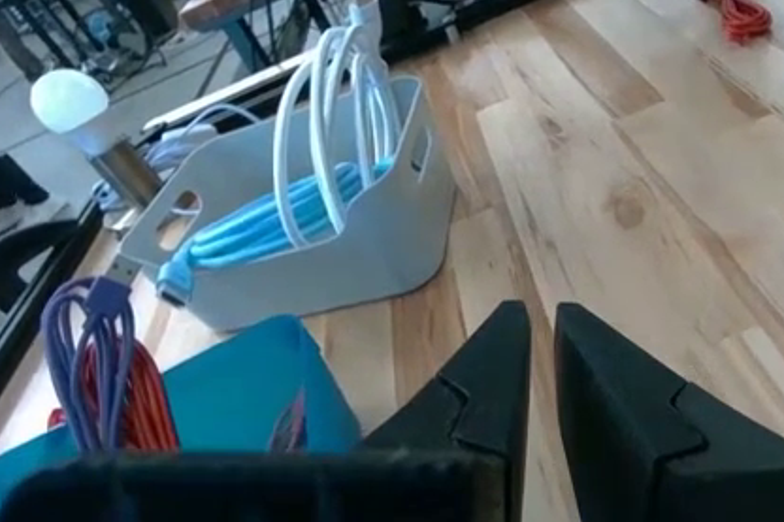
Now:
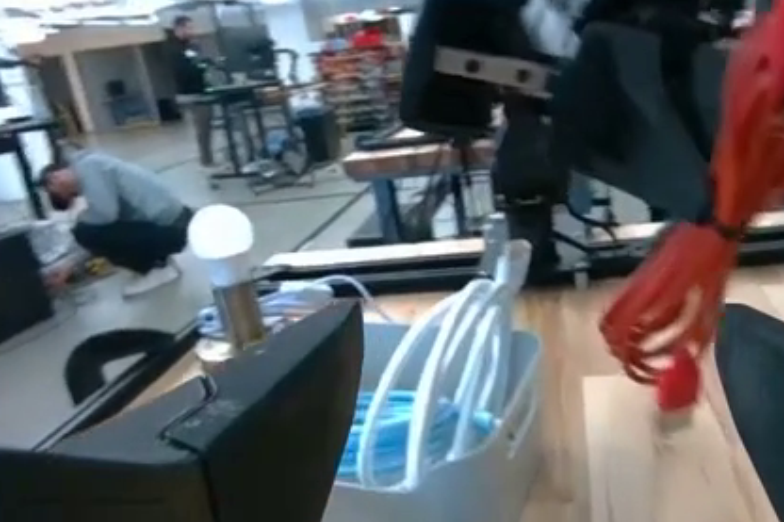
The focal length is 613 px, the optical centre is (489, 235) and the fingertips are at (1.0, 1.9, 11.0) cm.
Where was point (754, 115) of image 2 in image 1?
out of view
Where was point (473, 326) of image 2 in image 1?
[343, 73]
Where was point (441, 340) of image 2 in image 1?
[315, 92]
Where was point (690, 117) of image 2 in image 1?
out of view
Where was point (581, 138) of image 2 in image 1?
out of view
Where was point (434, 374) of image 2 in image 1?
[319, 126]
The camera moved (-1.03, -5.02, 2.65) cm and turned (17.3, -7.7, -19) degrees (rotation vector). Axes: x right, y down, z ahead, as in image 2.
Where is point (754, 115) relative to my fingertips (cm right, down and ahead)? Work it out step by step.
Match in image 1: out of view, so can't triangulate
Estimated depth ≈ 15.5 cm
Right of the camera = (x - centre x) * depth / focal length = (754 - 489) * 15.5 / 613 = 6.7 cm
Down from the camera = (y - centre y) * depth / focal length = (115 - 235) * 15.5 / 613 = -3.0 cm
Offset = (right, down, depth) - fingertips = (6.7, -3.0, 15.5) - (1.0, 1.9, 11.0) = (5.7, -4.9, 4.5) cm
Between the fingers? no
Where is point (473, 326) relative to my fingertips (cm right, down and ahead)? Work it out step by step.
Match in image 1: (343, 73)
Lens distortion: small
With the camera's turn undone = (343, 73) rotated by (-17.3, 7.7, 19) degrees = (458, 237)
Disparity in y = 237 - 326 = -89 px
Pixels from centre = 237 - 235 = 2 px
Depth = (focal length * move down - pixels from centre * move ahead) / disparity = (613 * (-5.02) - 2 * 2.65) / (-89) = (-3077.26 - 5.3) / (-89) = -3082.56 / (-89) = 34.6 cm
Right of the camera = (x - centre x) * depth / focal length = (473 - 489) * 34.6 / 613 = -0.9 cm
Down from the camera = (y - centre y) * depth / focal length = (326 - 235) * 34.6 / 613 = 5.1 cm
Offset = (right, down, depth) - fingertips = (-0.9, 5.1, 34.6) - (1.0, 1.9, 11.0) = (-1.9, 3.2, 23.6) cm
Between the fingers? no
